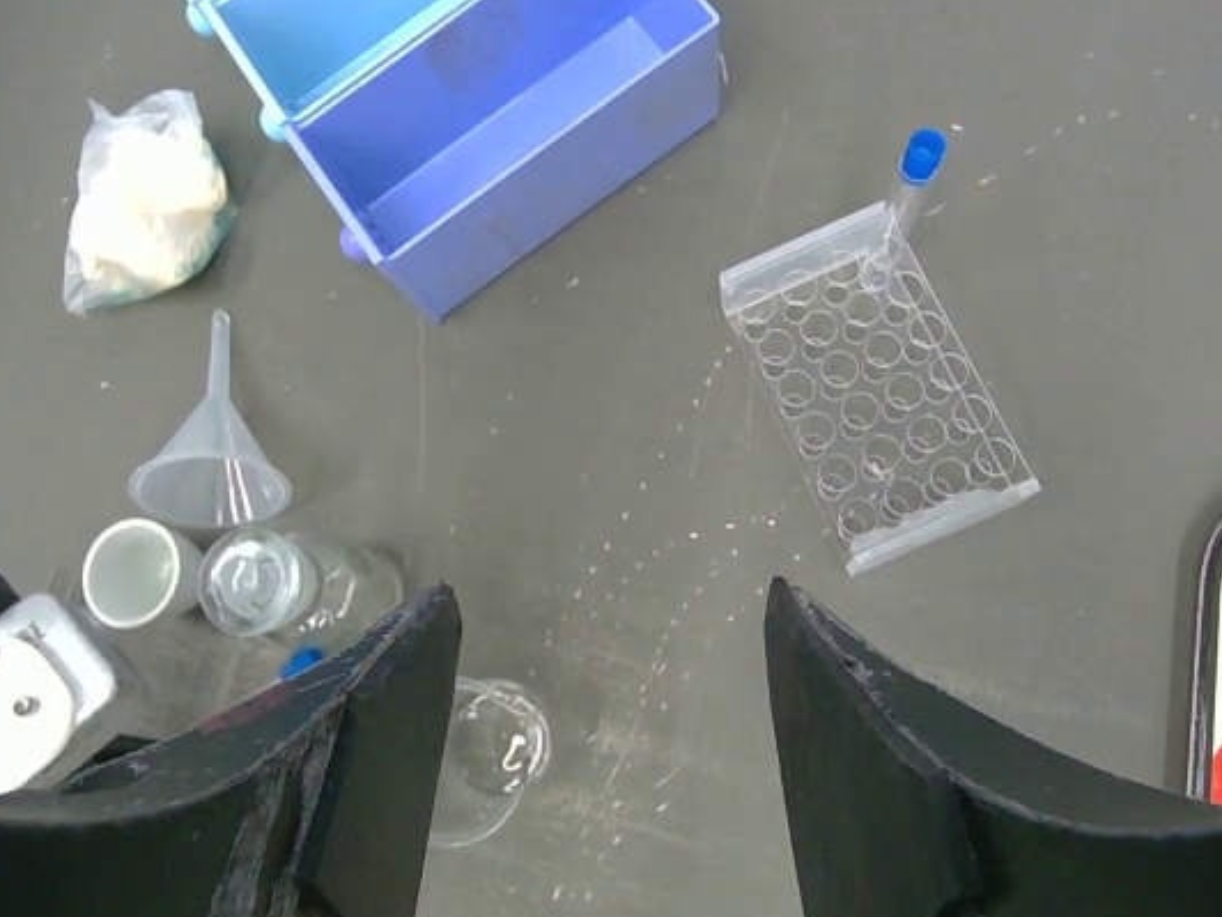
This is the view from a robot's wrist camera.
In this shot, the vertical image direction of the small white cup with respect to the small plastic bag at (152,219) is down.
Sliding the small plastic bag at (152,219) over to the funnel would move it in the image in this vertical direction: down.
